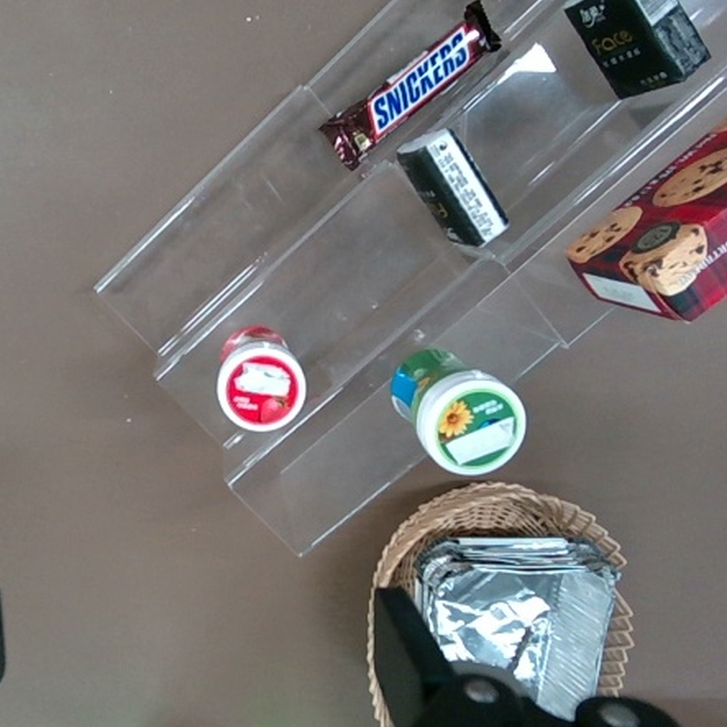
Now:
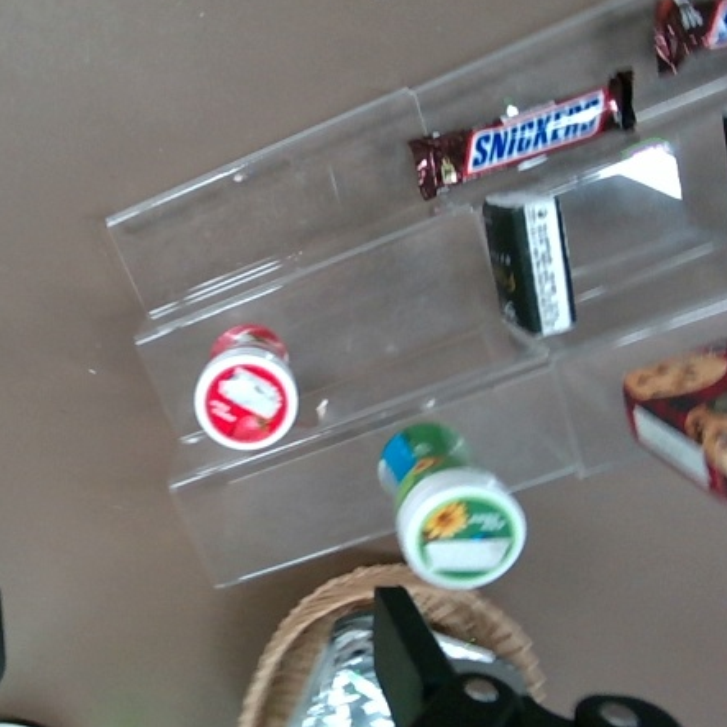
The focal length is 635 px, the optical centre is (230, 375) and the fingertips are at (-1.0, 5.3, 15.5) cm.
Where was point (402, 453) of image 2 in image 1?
[405, 382]
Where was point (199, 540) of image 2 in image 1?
[270, 522]
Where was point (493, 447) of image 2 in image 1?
[482, 350]
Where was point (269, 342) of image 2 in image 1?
[265, 335]
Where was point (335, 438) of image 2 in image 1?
[349, 392]
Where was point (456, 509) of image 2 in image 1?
[459, 406]
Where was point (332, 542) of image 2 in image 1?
[380, 481]
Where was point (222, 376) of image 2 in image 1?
[234, 375]
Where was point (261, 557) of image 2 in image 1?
[326, 516]
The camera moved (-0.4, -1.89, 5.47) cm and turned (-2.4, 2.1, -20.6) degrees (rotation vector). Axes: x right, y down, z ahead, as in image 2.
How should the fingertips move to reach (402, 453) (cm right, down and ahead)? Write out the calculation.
In image 1: (405, 382)
Lens distortion: small
With the camera's turn undone = (405, 382) rotated by (2.4, -2.1, 20.6) degrees = (372, 412)
Disparity in y = 412 - 453 = -41 px
Pixels from centre = 412 - 375 = 37 px
Depth = (focal length * move down - pixels from centre * move ahead) / disparity = (635 * (-1.89) - 37 * 5.47) / (-41) = (-1200.15 - 202.39) / (-41) = -1402.54 / (-41) = 34.2 cm
Right of the camera = (x - centre x) * depth / focal length = (402 - 230) * 34.2 / 635 = 9.3 cm
Down from the camera = (y - centre y) * depth / focal length = (453 - 375) * 34.2 / 635 = 4.2 cm
From the fingertips = (right, down, depth) - fingertips = (9.3, 4.2, 34.2) - (-1.0, 5.3, 15.5) = (10.3, -1.1, 18.7) cm
Would the fingertips close on that exact spot? no
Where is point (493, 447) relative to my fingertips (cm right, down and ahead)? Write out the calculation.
In image 1: (482, 350)
Lens distortion: small
With the camera's turn undone = (482, 350) rotated by (2.4, -2.1, 20.6) degrees = (453, 409)
Disparity in x = 453 - 493 = -40 px
Pixels from centre = 453 - 230 = 223 px
Depth = (focal length * move right - pixels from centre * move ahead) / disparity = (635 * (-0.4) - 223 * 5.47) / (-40) = (-254 - 1219.81) / (-40) = -1473.81 / (-40) = 36.8 cm
Right of the camera = (x - centre x) * depth / focal length = (493 - 230) * 36.8 / 635 = 15.2 cm
Down from the camera = (y - centre y) * depth / focal length = (447 - 375) * 36.8 / 635 = 4.2 cm
From the fingertips = (right, down, depth) - fingertips = (15.2, 4.2, 36.8) - (-1.0, 5.3, 15.5) = (16.2, -1.1, 21.3) cm
Would the fingertips close on that exact spot? no
